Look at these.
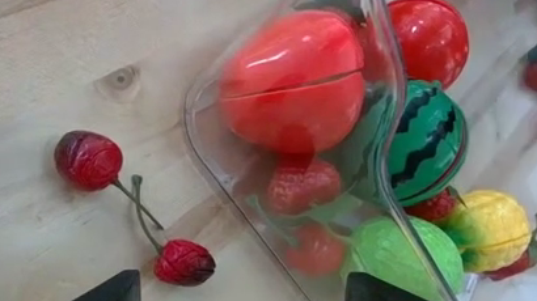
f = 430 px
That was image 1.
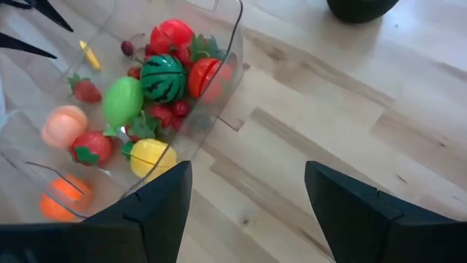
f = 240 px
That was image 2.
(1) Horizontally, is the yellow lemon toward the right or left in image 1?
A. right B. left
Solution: A
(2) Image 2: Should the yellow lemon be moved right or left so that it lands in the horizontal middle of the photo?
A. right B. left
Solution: A
